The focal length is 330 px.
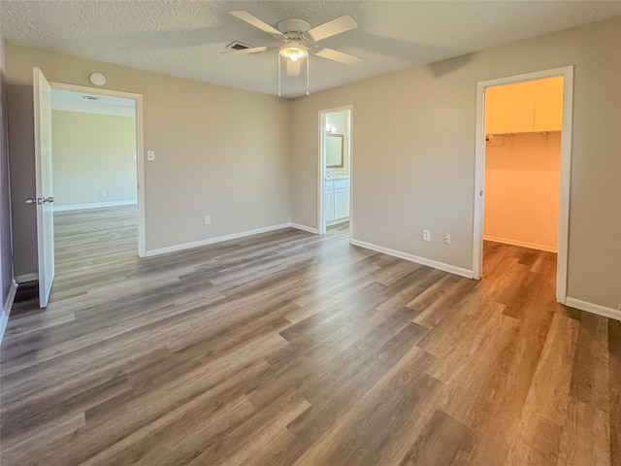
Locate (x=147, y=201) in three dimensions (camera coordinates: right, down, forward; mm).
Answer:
(-2191, -423, 4465)

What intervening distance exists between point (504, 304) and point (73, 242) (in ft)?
19.7

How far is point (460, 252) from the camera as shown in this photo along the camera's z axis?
3.83 meters

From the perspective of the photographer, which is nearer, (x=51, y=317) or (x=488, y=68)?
(x=51, y=317)

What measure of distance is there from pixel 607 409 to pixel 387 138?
11.4 ft

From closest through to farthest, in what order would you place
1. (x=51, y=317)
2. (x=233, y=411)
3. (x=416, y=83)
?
(x=233, y=411), (x=51, y=317), (x=416, y=83)

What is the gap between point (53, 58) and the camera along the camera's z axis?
11.7ft

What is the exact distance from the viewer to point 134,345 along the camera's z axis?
2.39 m

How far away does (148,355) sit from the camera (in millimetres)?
2262

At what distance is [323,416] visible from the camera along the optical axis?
1720 millimetres

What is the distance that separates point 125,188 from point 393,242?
797 cm

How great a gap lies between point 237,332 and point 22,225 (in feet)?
9.11

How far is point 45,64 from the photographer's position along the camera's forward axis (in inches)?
138

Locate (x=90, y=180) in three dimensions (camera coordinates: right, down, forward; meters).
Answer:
(-5.70, -1.37, 8.64)

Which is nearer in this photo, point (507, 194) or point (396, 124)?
point (396, 124)

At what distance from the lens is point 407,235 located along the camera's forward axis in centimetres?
438

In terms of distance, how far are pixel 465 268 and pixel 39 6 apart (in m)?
4.54

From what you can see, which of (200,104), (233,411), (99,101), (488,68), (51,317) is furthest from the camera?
(99,101)

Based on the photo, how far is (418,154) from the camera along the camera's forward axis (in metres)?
4.11

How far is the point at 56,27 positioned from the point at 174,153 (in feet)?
6.25

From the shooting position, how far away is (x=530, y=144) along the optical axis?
479cm

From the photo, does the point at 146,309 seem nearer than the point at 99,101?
Yes

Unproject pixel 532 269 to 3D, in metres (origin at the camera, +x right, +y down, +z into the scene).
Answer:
(2.63, 0.43, 3.95)
